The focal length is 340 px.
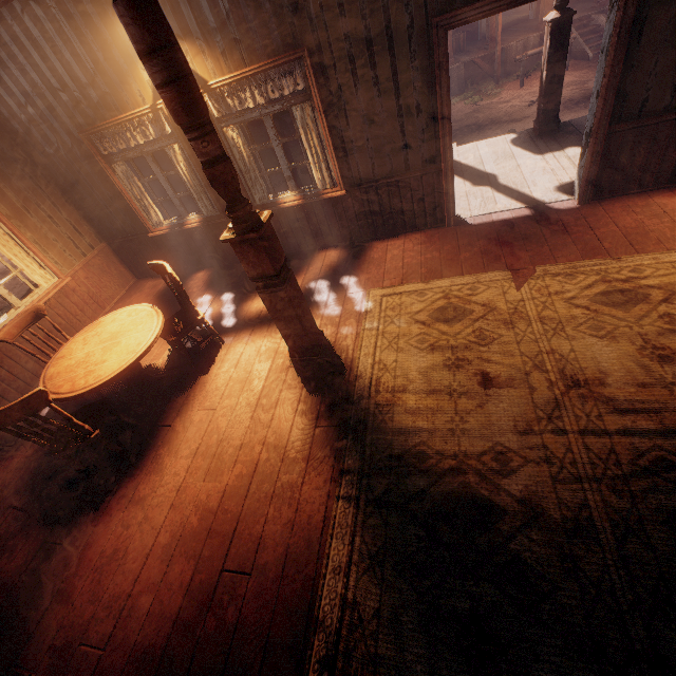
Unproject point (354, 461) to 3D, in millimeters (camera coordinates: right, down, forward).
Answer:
(137, 1027, 2822)

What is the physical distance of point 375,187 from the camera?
4.75 m

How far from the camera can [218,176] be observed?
2.44 metres

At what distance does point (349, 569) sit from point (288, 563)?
1.54 feet

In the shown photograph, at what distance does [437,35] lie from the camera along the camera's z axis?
3.48m

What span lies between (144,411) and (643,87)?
6566mm

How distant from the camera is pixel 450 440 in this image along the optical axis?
106 inches

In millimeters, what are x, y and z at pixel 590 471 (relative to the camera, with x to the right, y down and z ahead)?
(1713, 905, 2289)

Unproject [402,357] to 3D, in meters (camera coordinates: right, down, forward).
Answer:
(0.66, 0.20, 3.45)

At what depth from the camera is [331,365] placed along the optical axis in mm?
3693

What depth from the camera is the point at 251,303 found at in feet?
16.4

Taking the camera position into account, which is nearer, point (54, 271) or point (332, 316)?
point (332, 316)

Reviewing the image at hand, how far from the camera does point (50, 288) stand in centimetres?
529

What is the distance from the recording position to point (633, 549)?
196cm

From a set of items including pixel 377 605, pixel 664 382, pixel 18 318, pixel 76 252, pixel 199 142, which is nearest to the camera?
pixel 377 605

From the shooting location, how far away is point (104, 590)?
8.83 feet

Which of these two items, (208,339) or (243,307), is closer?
(208,339)

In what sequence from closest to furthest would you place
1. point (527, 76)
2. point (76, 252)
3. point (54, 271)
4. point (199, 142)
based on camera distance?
point (199, 142) → point (54, 271) → point (76, 252) → point (527, 76)

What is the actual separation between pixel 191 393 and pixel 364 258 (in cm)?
299

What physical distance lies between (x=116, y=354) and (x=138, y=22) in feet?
9.33

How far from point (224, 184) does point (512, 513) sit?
3.05 m

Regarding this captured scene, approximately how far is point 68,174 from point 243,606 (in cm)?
657

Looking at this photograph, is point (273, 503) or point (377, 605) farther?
point (273, 503)
